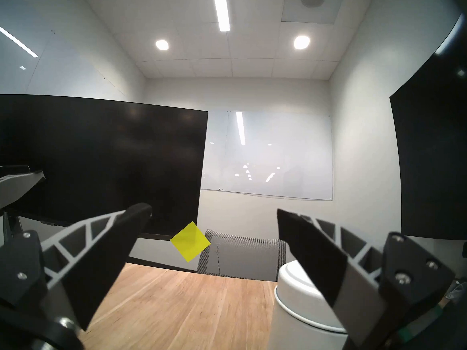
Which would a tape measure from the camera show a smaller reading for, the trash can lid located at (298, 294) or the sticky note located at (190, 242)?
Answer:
the trash can lid
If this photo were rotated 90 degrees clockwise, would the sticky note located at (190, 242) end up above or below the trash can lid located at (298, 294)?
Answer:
above
